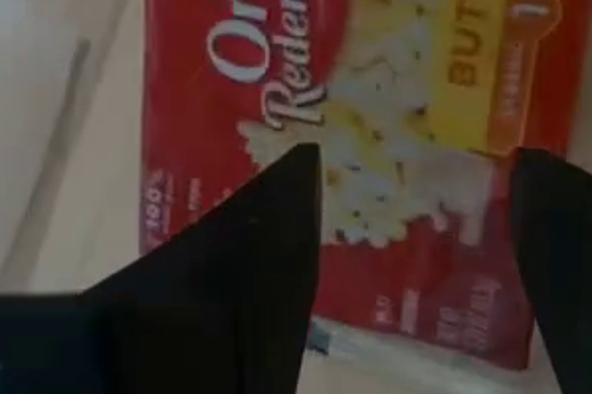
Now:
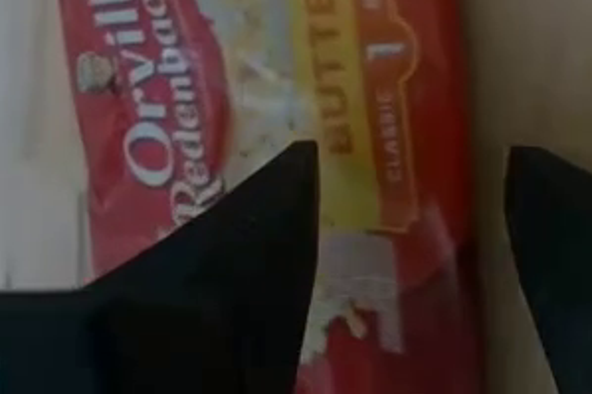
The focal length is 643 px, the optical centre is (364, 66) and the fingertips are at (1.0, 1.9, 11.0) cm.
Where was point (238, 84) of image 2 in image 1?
[365, 7]
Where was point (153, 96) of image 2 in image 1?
out of view
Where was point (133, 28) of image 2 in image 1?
out of view
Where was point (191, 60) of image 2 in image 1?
out of view
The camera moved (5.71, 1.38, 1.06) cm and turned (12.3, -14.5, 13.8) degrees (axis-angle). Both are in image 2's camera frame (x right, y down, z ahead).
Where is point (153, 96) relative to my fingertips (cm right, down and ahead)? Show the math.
In image 1: out of view, so can't triangulate
Depth by eye ≈ 14.3 cm
Right of the camera = (x - centre x) * depth / focal length = (153 - 364) * 14.3 / 643 = -4.7 cm
Down from the camera = (y - centre y) * depth / focal length = (96 - 66) * 14.3 / 643 = 0.7 cm
Offset = (right, down, depth) - fingertips = (-4.7, 0.7, 14.3) - (1.0, 1.9, 11.0) = (-5.7, -1.2, 3.3) cm
Is that point where the fingertips would close? no
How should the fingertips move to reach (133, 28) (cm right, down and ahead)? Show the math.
In image 1: out of view, so can't triangulate
Depth by eye ≈ 14.5 cm
Right of the camera = (x - centre x) * depth / focal length = (133 - 364) * 14.5 / 643 = -5.2 cm
Down from the camera = (y - centre y) * depth / focal length = (28 - 66) * 14.5 / 643 = -0.9 cm
Offset = (right, down, depth) - fingertips = (-5.2, -0.9, 14.5) - (1.0, 1.9, 11.0) = (-6.2, -2.8, 3.5) cm
Is that point where the fingertips would close? no
